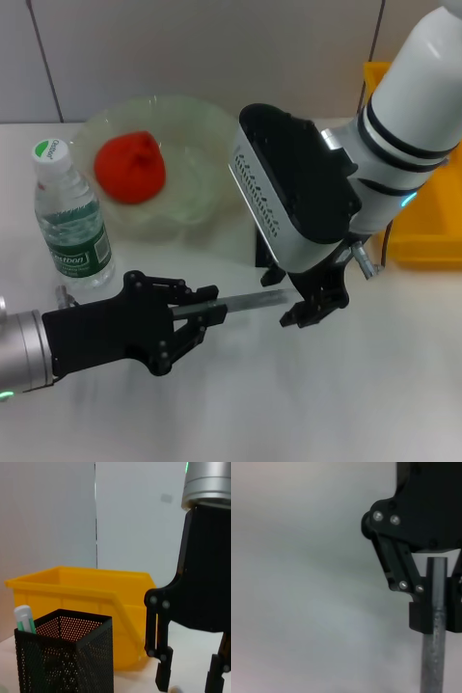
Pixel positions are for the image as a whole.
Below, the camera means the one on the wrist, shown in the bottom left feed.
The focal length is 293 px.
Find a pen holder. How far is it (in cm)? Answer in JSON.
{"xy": [68, 659], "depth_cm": 26.2}
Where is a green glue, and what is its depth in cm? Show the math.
Location: (25, 620)
Endpoints: (21, 605), (27, 632)
Apparent size = sqrt((27 - 21)^2 + (632 - 605)^2) = 28 px
Physical size: about 2.6 cm
Distance = focal length * physical size / apparent size = 293 * 2.6 / 28 = 27.2 cm
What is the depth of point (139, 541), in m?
0.821
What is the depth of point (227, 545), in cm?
18.9
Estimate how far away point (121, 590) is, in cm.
51.8
